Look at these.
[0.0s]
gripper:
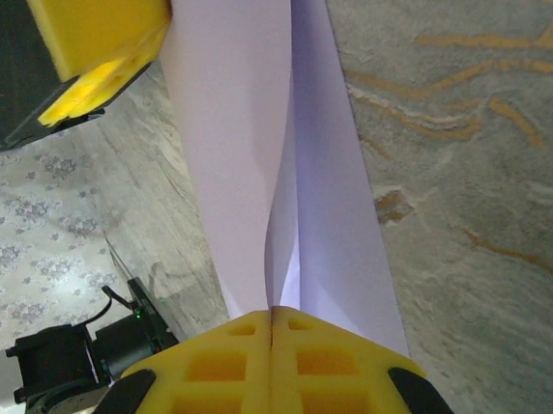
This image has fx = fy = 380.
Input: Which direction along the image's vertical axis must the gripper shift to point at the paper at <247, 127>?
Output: Up.
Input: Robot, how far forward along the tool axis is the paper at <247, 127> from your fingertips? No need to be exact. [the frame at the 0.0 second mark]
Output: Around 37 millimetres.
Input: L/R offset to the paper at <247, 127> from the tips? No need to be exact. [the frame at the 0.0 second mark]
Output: 7 millimetres left.
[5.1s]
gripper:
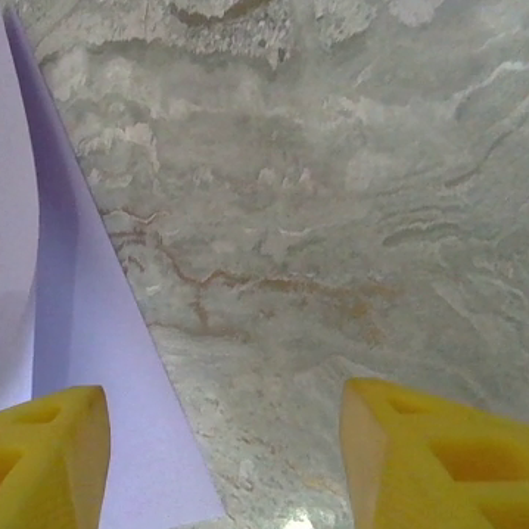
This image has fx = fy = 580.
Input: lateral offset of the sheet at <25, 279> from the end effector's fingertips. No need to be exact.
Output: 80 millimetres left.
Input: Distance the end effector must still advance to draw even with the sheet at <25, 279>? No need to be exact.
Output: Around 129 millimetres.
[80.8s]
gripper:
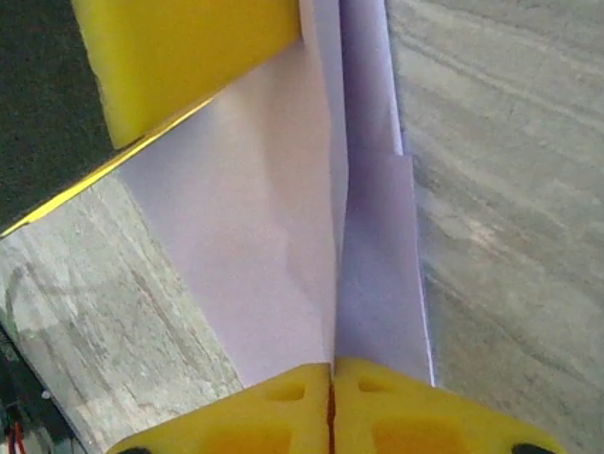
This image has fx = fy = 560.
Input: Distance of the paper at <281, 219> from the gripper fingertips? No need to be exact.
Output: Around 34 millimetres.
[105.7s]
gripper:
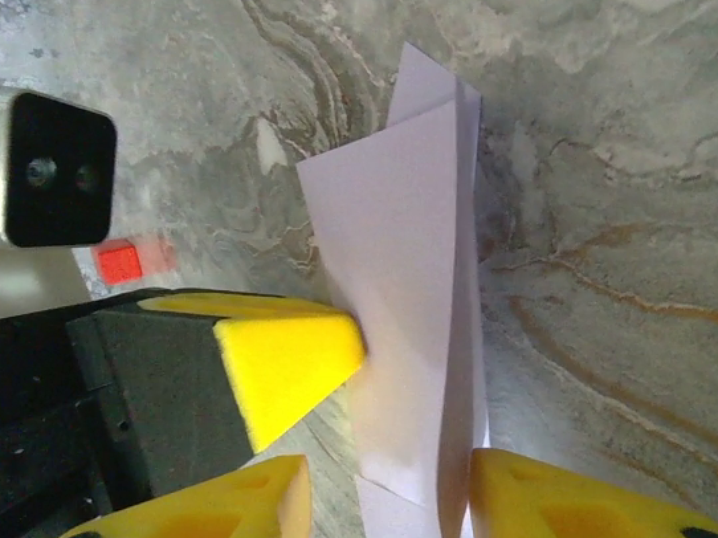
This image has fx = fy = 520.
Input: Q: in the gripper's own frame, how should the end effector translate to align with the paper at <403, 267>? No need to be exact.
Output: 3 millimetres right, then 23 millimetres up.
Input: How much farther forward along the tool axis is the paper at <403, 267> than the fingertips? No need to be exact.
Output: Around 41 millimetres.
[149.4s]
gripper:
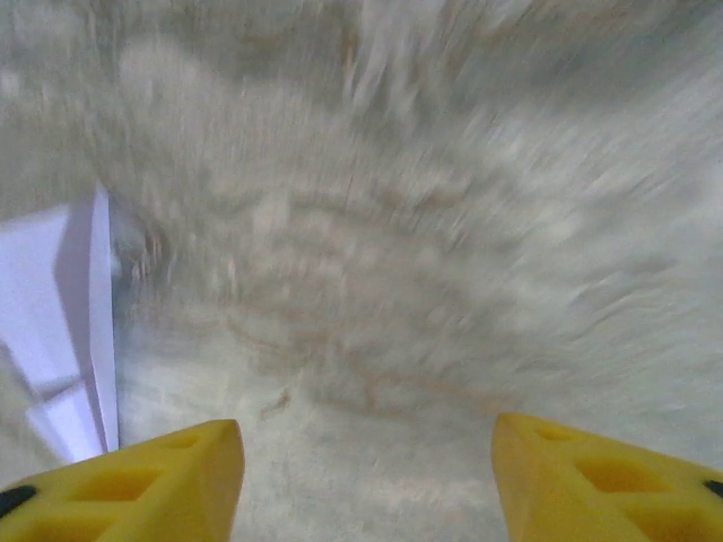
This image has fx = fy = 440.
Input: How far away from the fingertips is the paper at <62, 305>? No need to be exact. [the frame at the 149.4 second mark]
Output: Around 254 millimetres.
